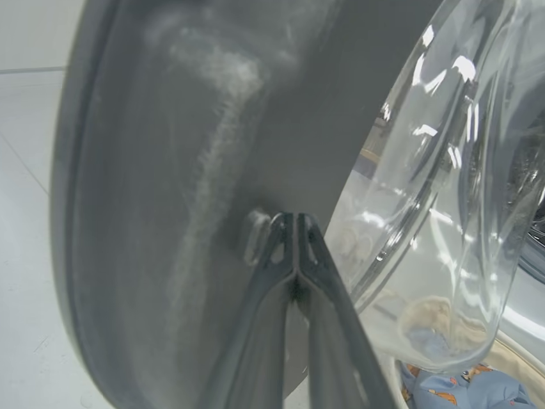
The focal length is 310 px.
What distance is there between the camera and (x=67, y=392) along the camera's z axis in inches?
19.53

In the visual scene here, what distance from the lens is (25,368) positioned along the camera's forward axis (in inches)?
20.22

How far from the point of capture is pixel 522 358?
1.407 feet

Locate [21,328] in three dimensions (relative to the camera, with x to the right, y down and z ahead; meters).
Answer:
(-0.419, 0.208, 0.563)

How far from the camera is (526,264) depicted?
1.373 ft

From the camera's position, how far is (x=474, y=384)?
393mm

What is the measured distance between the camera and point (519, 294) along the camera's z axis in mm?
438

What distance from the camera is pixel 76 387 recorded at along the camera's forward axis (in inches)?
19.85

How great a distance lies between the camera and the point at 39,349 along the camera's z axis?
1.775 feet

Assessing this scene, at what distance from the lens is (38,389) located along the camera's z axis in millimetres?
494
